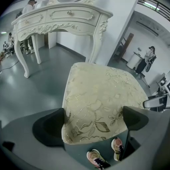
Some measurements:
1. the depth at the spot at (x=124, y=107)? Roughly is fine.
0.08 m from the camera.
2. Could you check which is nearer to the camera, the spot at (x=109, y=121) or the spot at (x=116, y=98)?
The spot at (x=109, y=121) is the nearer one.
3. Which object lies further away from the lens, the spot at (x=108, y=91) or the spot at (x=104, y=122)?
The spot at (x=108, y=91) is the farther one.
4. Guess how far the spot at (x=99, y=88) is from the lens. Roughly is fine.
Its depth is about 0.11 m.
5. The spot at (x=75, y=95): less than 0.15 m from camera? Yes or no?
Yes
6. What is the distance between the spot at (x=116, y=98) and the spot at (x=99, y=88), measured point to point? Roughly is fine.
Close to 0.05 m.
